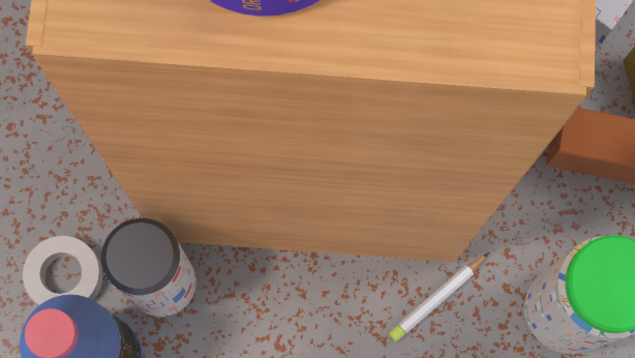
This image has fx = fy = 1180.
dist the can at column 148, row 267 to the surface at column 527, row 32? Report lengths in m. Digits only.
0.377
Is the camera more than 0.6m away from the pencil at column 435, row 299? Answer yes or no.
yes
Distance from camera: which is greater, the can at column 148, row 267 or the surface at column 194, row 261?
surface at column 194, row 261
